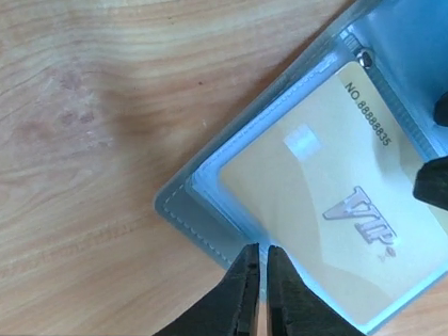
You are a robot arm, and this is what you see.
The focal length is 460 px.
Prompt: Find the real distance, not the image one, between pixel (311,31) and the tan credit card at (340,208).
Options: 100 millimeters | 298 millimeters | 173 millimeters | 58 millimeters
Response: 58 millimeters

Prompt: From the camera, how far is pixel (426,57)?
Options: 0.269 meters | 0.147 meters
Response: 0.147 meters

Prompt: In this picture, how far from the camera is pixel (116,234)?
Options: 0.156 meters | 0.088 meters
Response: 0.156 meters

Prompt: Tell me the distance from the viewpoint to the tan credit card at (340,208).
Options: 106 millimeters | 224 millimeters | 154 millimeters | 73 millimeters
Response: 154 millimeters

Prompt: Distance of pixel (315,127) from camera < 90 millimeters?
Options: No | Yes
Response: No

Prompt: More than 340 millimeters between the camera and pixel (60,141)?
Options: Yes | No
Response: No

